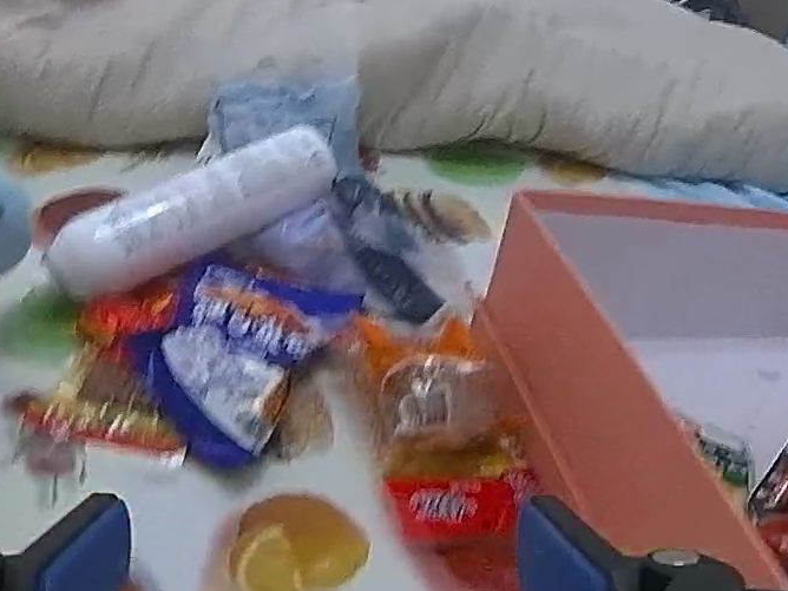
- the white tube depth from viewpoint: 54.8 cm
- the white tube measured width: 5.4 cm
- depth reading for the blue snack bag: 48.5 cm
